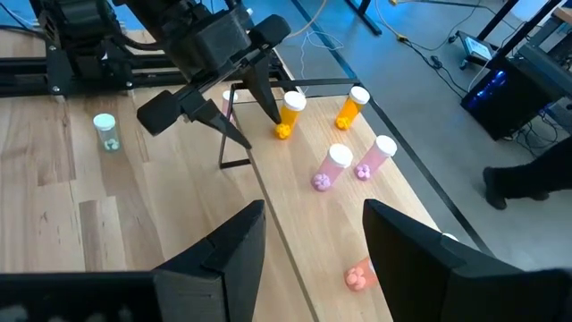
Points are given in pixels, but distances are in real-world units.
Question: distance between the spot at (144,80) and the spot at (141,202)?
Answer: 24.8 centimetres.

Question: Along the viewing direction, how far away is the spot at (326,76)?
Answer: 223.7 centimetres.

Question: Could you estimate how far the spot at (141,202) is from the camera?
Answer: 42.0 centimetres.

